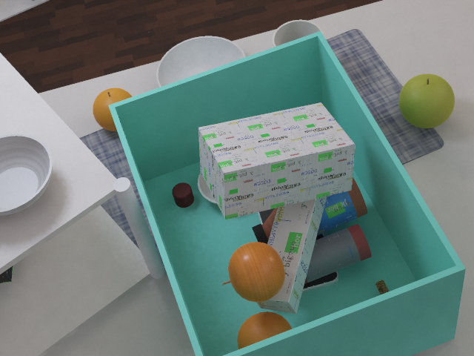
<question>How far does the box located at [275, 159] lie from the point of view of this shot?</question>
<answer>97.5 cm</answer>
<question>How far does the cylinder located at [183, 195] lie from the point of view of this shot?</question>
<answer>119.2 cm</answer>
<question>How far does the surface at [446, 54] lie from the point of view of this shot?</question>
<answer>132.4 cm</answer>
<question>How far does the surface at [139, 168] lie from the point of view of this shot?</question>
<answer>122.3 cm</answer>
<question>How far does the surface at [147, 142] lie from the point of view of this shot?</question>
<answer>118.6 cm</answer>
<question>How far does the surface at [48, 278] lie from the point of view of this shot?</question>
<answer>116.7 cm</answer>
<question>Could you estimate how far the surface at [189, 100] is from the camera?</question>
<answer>115.2 cm</answer>
